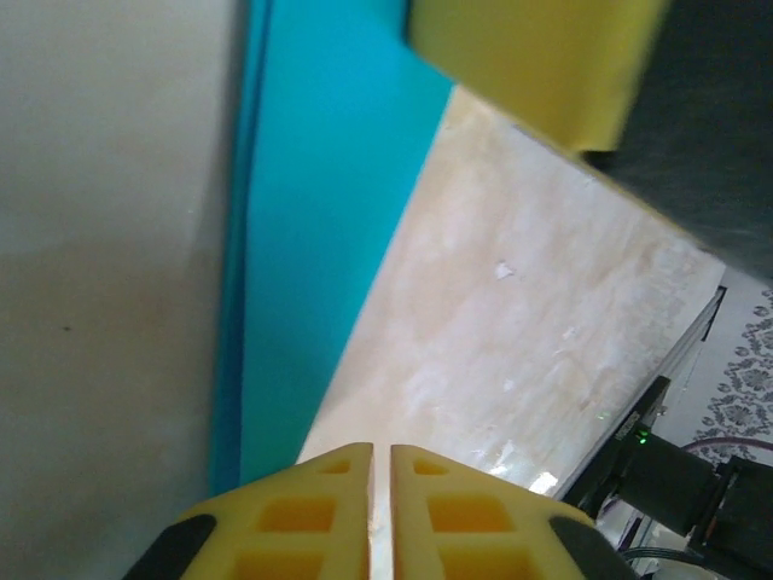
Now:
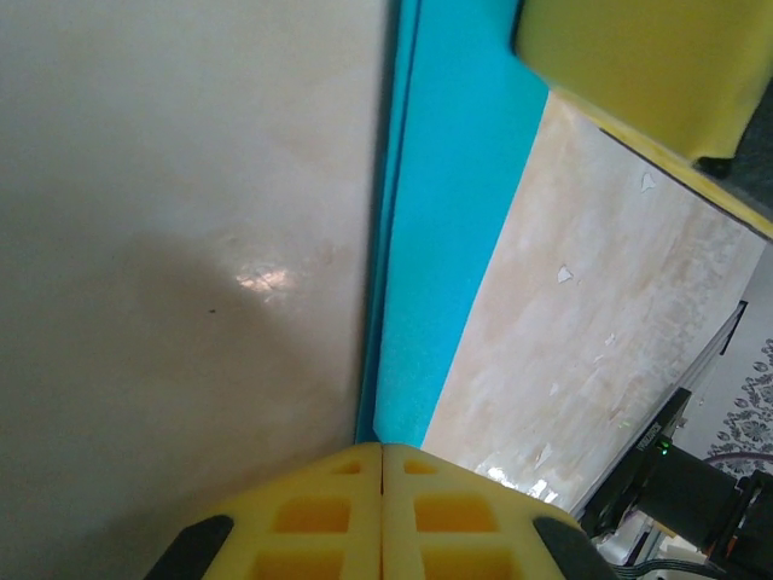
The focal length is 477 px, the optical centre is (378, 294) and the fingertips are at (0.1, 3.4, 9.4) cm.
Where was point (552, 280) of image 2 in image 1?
[490, 277]
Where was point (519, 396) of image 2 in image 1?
[467, 396]
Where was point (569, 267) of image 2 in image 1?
[508, 263]
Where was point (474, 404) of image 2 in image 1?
[412, 406]
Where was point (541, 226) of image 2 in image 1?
[468, 223]
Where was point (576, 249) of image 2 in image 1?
[515, 245]
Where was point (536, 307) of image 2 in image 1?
[474, 305]
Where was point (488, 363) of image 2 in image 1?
[423, 364]
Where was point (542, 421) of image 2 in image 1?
[499, 418]
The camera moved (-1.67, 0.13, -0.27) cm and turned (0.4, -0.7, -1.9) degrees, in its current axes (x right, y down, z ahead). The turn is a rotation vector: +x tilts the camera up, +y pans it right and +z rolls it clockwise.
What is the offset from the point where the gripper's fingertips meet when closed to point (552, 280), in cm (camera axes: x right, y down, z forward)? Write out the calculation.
Match in image 1: (490, 277)
Lens distortion: small
With the camera's turn undone = (490, 277) rotated by (-0.4, 0.7, 1.9) degrees = (497, 284)
Shift in x = 497 − 552 = -55 px
Pixels from centre = 497 − 378 = 119 px
Depth = (focal length × move right − pixels from centre × move ahead) / shift = (477 × (-1.67) − 119 × (-0.27)) / (-55) = (-796.59 − (-32.13)) / (-55) = -764.46 / (-55) = 13.9 cm
Right of the camera = (x − centre x) × depth / focal length = (552 − 378) × 13.9 / 477 = 5.1 cm
Down from the camera = (y − centre y) × depth / focal length = (280 − 294) × 13.9 / 477 = -0.4 cm
From the fingertips = (right, down, depth) − fingertips = (5.1, -0.4, 13.9) − (0.1, 3.4, 9.4) = (5.0, -3.8, 4.5) cm
Between the fingers? no
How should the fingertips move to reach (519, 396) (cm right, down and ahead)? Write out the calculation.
Match in image 1: (467, 396)
Lens distortion: small
With the camera's turn undone = (467, 396) rotated by (-0.4, 0.7, 1.9) degrees = (470, 403)
Shift in x = 470 − 519 = -49 px
Pixels from centre = 470 − 378 = 92 px
Depth = (focal length × move right − pixels from centre × move ahead) / shift = (477 × (-1.67) − 92 × (-0.27)) / (-49) = (-796.59 − (-24.84)) / (-49) = -771.75 / (-49) = 15.8 cm
Right of the camera = (x − centre x) × depth / focal length = (519 − 378) × 15.8 / 477 = 4.7 cm
Down from the camera = (y − centre y) × depth / focal length = (396 − 294) × 15.8 / 477 = 3.4 cm
From the fingertips = (right, down, depth) − fingertips = (4.7, 3.4, 15.8) − (0.1, 3.4, 9.4) = (4.6, 0.0, 6.4) cm
Between the fingers? no
